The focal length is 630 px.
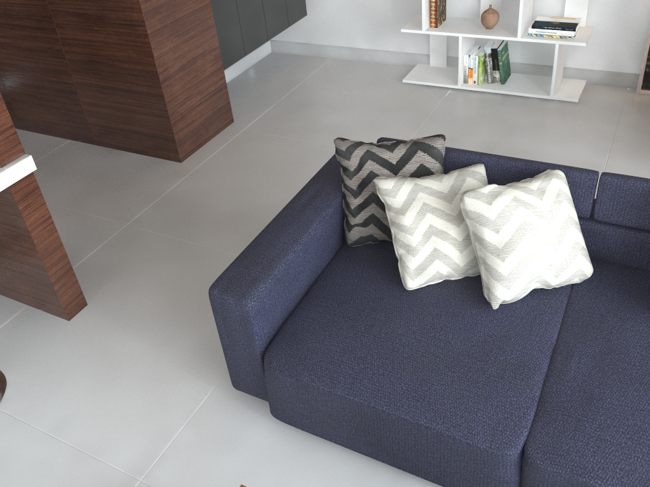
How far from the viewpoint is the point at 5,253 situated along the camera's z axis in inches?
104

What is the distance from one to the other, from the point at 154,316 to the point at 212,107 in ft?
5.35

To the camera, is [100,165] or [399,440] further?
[100,165]

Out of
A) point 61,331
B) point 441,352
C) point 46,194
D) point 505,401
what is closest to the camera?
point 505,401

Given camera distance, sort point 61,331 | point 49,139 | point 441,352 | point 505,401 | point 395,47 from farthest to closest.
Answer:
1. point 395,47
2. point 49,139
3. point 61,331
4. point 441,352
5. point 505,401

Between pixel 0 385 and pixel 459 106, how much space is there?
2923 millimetres

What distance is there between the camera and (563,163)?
130 inches

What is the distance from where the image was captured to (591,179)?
2.13 metres

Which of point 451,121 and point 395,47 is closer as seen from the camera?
point 451,121

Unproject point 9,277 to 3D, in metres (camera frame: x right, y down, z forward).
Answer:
(-1.36, 0.14, 2.74)

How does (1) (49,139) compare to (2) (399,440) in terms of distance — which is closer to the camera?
(2) (399,440)

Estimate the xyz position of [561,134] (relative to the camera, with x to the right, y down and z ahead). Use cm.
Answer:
(134, -62, 355)

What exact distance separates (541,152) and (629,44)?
41.2 inches

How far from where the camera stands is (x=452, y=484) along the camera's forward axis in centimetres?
189

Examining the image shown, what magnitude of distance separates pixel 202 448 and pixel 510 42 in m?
3.24

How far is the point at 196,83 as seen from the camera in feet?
12.0

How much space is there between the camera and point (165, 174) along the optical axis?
3618mm

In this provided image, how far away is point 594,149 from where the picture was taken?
11.1 ft

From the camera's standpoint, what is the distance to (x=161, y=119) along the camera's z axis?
357 cm

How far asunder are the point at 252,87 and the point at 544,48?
2011mm

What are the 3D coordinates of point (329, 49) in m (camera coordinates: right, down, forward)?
(0.03, -1.49, 4.77)

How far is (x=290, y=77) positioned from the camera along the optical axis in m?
4.58

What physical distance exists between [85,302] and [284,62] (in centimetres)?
274
